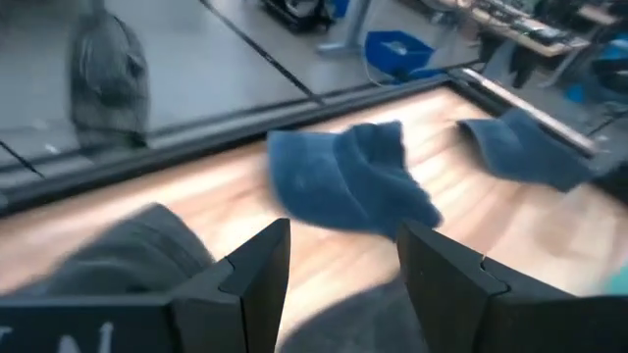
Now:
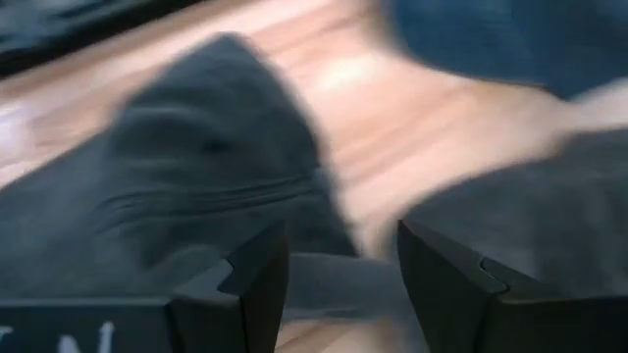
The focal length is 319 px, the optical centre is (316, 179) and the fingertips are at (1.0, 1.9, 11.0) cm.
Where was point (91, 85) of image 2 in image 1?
[26, 245]
